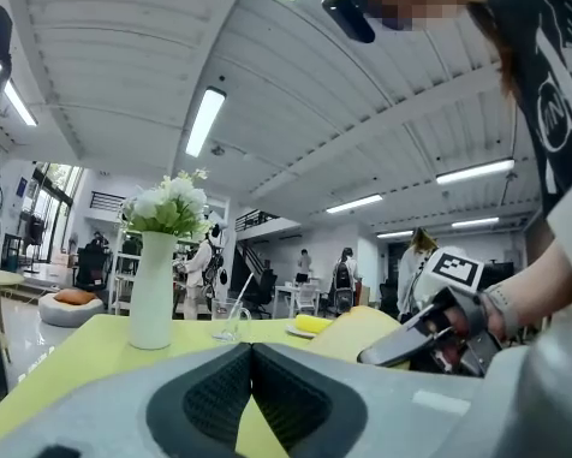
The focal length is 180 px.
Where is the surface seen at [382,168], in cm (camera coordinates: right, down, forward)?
(170.7, -106.9, 308.8)

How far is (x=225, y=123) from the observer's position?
7.423 feet

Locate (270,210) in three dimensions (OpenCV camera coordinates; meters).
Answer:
(-0.376, -0.466, 4.651)

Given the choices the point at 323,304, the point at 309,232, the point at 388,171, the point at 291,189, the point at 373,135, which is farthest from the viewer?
the point at 309,232

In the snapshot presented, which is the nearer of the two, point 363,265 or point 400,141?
point 400,141

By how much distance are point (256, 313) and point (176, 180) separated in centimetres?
393.7

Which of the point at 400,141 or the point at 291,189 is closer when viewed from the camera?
the point at 400,141

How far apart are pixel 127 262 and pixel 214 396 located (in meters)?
4.251

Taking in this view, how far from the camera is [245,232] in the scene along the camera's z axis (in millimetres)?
5509

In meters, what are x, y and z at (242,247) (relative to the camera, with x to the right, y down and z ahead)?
(-1.383, 0.561, 5.606)

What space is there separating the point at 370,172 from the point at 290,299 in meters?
2.899

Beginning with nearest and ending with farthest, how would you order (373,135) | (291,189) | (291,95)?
(291,95) → (373,135) → (291,189)

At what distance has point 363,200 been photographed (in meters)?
3.437

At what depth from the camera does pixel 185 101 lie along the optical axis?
5.354ft

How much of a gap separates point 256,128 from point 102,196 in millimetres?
6126

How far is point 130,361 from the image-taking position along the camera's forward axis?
0.578 feet

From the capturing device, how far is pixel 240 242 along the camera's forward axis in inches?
221.33

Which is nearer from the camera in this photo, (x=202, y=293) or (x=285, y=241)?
(x=202, y=293)

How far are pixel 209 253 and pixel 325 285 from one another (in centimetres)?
421.1

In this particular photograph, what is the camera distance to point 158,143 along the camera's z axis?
243.7cm

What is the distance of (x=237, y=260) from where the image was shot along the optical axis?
5284 mm

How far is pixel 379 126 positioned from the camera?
2.077m

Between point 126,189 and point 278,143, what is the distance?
572.5 centimetres
